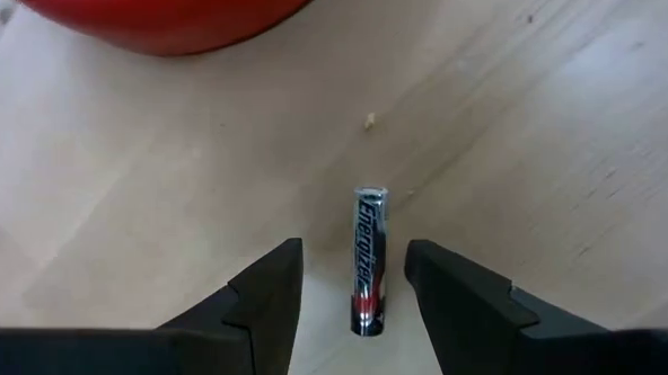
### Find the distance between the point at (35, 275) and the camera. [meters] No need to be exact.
0.14m

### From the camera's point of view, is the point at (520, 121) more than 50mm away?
Yes

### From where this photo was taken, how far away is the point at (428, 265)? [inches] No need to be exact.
4in

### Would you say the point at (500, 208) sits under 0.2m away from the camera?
Yes

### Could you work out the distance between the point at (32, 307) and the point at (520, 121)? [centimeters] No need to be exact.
19cm

